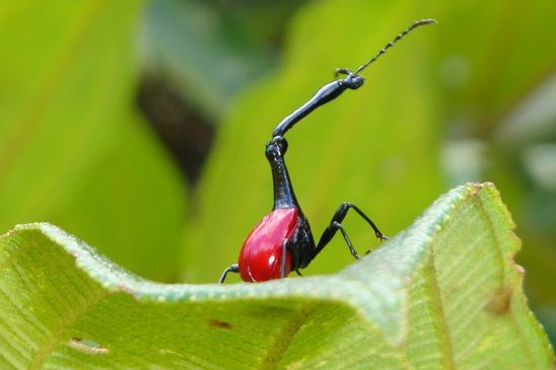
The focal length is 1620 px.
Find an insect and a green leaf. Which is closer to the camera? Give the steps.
Insect: pixel (285, 214), depth ≈ 15.1 cm
Green leaf: pixel (3, 111), depth ≈ 23.7 cm
Depths: 15.1 < 23.7
Closer: insect
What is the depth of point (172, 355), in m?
0.14
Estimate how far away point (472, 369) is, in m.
0.14
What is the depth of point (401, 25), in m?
0.23
